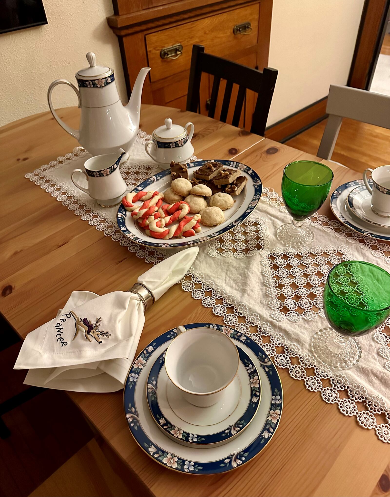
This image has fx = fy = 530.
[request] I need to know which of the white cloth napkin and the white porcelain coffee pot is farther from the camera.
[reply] The white porcelain coffee pot, I'd say.
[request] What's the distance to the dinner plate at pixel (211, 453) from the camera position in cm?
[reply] That's 73.5 cm.
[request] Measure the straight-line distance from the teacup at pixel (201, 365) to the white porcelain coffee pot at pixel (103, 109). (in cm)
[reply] roughly 68.2 cm
